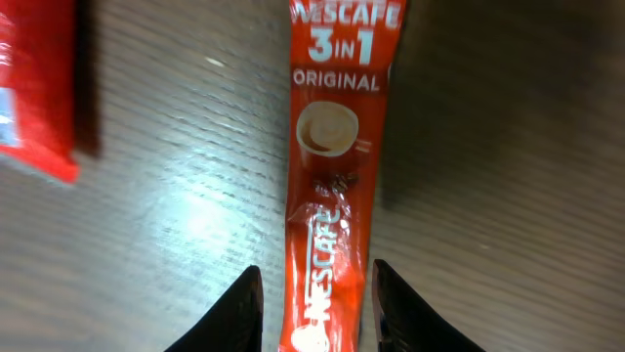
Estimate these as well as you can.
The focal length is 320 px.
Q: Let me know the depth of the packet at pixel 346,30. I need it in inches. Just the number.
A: 3.3
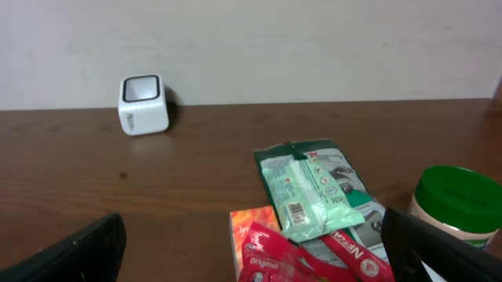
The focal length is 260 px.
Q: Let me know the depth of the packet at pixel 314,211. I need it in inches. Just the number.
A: 10.2
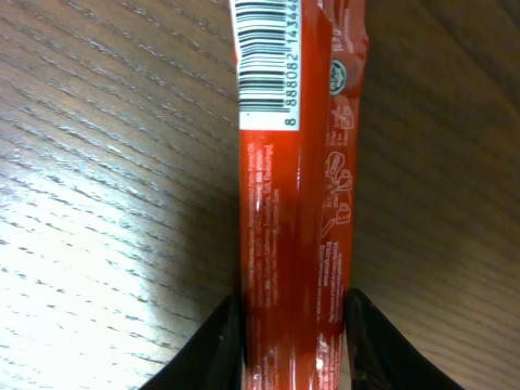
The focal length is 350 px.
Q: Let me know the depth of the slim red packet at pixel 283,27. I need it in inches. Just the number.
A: 2.7
